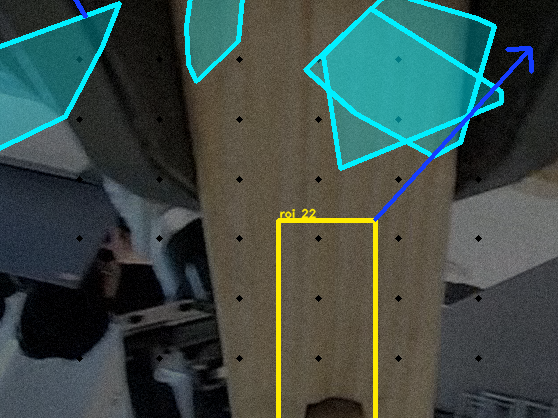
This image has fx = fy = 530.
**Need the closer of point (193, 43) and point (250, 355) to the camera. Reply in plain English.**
Looking at point (193, 43) and point (250, 355), what sits nearer the lens is point (193, 43).

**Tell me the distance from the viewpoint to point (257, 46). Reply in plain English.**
Point (257, 46) appears at a camera distance of 7.5 centimetres.

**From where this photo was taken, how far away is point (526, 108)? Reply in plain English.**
The range from the camera to point (526, 108) is 5.9 centimetres.

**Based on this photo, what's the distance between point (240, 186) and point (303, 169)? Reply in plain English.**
The real-world distance between point (240, 186) and point (303, 169) is approximately 1.0 centimetres.

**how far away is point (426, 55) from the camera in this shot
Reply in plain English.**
The camera's distance to point (426, 55) comes out to 7.4 centimetres.

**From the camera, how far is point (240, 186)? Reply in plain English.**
Point (240, 186) is at a depth of 8.5 centimetres.

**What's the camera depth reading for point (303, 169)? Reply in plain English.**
The picture puts point (303, 169) at a depth of 8.3 centimetres.

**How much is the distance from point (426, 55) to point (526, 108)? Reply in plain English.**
From point (426, 55) to point (526, 108) it is 1.9 centimetres.

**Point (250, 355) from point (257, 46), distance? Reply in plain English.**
Measured in 3D, the distance from point (250, 355) to point (257, 46) is 5.5 centimetres.

